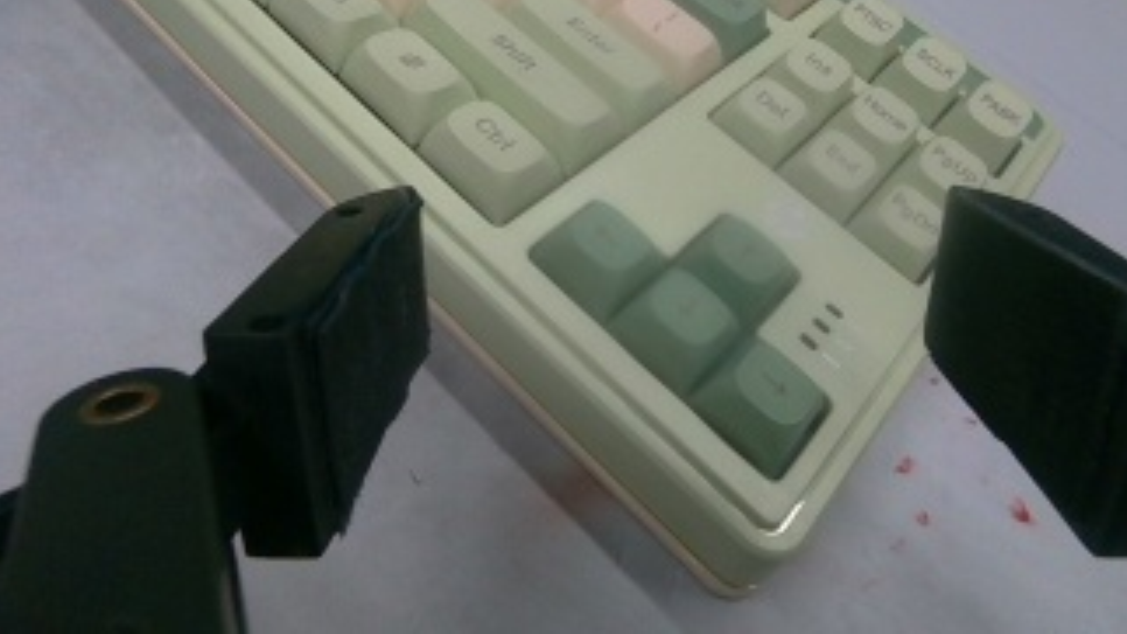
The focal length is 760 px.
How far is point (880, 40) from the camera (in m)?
0.19
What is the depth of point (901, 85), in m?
0.19
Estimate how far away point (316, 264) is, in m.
0.08
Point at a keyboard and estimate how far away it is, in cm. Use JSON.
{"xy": [509, 22], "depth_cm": 16.3}
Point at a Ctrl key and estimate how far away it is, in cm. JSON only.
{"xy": [481, 152], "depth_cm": 14.0}
